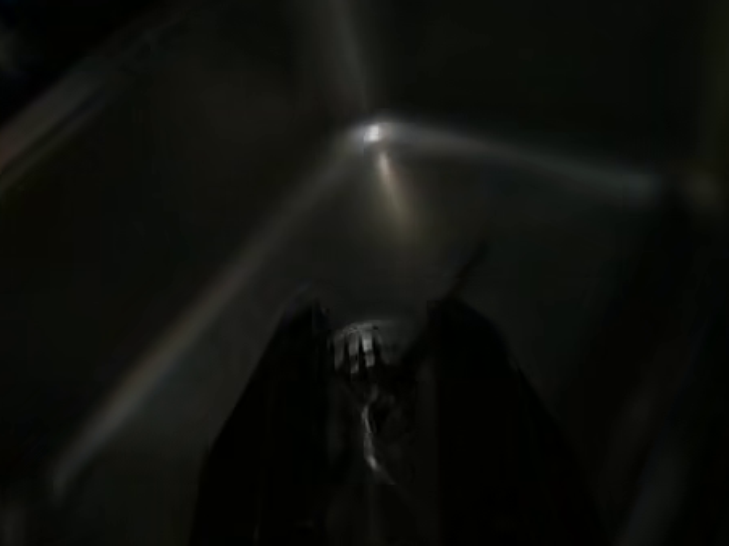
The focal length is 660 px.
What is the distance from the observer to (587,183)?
0.504m

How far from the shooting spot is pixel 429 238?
51.6 cm

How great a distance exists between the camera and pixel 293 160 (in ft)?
1.785

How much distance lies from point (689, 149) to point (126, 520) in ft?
1.453

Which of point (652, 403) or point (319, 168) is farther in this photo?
point (319, 168)

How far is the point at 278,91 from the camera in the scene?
50.6cm

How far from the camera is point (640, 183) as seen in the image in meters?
0.485

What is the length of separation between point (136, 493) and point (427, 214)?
0.295 metres

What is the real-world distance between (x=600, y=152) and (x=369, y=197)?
0.181 m

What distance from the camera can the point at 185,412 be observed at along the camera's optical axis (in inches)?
17.96

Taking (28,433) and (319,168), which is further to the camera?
(319,168)

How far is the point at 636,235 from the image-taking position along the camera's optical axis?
1.533 feet

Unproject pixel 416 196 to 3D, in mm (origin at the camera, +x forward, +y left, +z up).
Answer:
(544, -41, 65)

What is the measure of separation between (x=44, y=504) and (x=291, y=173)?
1.000ft

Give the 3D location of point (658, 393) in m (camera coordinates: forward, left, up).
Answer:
(0.390, -0.167, -0.068)

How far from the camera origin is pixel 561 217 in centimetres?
49.4

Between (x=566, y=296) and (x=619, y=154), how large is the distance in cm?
12.0

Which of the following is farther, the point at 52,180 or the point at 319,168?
the point at 319,168

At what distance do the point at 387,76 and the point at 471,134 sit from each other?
84 mm

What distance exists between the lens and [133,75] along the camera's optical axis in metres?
0.415

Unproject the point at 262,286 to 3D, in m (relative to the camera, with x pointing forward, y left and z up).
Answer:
(0.516, 0.081, -0.009)
